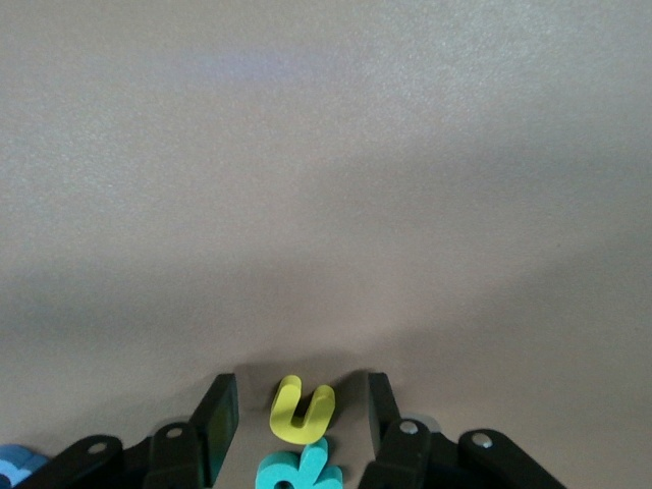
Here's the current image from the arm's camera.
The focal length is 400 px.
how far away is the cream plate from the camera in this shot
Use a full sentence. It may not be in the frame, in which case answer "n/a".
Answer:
n/a
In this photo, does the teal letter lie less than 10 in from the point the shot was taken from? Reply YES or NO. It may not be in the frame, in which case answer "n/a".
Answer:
YES.
